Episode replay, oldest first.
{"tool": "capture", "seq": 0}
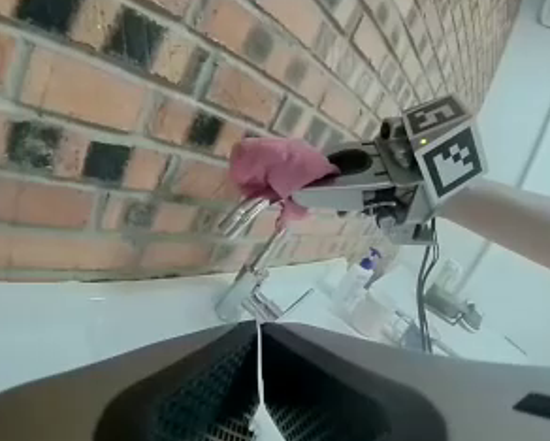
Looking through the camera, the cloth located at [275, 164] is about 11.2in away.
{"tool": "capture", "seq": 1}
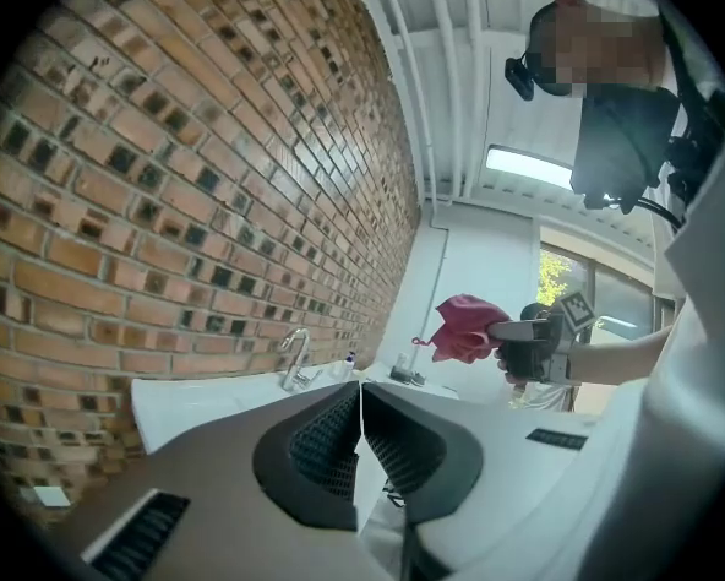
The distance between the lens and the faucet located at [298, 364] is 25.4in.
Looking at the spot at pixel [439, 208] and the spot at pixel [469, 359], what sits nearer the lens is the spot at pixel [469, 359].
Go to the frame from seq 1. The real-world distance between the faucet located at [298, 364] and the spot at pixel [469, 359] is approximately 22.9in.
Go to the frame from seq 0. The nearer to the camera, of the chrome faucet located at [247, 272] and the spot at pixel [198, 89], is the spot at pixel [198, 89].
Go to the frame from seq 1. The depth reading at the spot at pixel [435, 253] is 77.1in.
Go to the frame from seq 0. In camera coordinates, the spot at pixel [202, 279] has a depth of 18.5in.
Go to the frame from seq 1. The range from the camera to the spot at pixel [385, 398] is 3.2in.
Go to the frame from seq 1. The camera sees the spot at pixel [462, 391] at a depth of 59.7in.
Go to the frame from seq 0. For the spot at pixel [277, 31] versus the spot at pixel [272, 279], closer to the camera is the spot at pixel [277, 31].
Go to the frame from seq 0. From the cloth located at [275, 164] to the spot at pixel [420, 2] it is 19.8in.
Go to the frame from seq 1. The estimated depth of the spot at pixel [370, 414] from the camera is 3.6in.
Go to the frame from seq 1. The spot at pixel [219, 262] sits 14.8in from the camera.
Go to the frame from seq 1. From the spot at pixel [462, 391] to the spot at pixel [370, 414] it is 76.3in.
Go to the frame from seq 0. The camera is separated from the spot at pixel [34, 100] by 7.0in.
